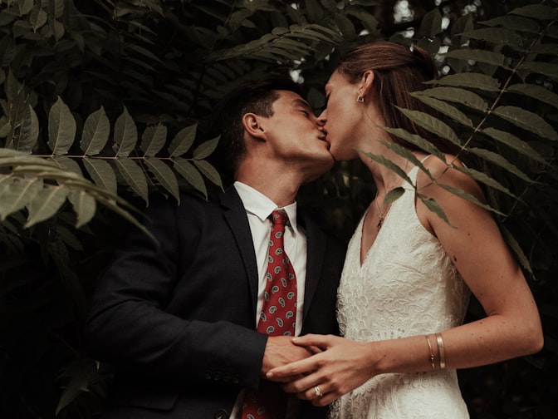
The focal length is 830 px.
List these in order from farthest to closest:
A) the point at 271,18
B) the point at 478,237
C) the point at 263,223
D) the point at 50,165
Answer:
the point at 271,18 → the point at 263,223 → the point at 478,237 → the point at 50,165

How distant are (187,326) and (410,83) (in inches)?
34.6

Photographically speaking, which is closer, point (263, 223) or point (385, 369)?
point (385, 369)

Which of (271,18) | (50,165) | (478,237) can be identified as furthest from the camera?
(271,18)

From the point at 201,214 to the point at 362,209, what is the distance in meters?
0.97

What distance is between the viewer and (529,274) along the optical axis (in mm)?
2699

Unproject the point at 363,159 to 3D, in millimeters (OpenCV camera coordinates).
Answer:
(244, -146, 2394)

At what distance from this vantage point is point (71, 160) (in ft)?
6.31

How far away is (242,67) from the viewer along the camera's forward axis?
2.85 metres

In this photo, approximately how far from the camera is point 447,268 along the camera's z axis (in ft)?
6.55

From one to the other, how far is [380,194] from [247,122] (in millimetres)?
469

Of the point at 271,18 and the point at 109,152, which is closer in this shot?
the point at 109,152

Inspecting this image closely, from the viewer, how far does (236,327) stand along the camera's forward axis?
1956mm

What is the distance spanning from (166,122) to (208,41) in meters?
0.34

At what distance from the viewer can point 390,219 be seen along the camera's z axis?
6.81ft

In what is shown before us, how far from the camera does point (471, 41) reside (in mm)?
2930

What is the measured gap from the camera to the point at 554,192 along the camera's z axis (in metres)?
2.38

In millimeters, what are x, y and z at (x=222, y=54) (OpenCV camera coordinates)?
(-176, -481, 2582)

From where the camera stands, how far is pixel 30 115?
1.96m

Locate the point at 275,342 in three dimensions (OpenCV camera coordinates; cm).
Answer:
(-1, 32, 197)

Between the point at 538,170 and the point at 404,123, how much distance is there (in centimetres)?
53

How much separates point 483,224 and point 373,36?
0.97 m

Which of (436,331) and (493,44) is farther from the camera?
(493,44)
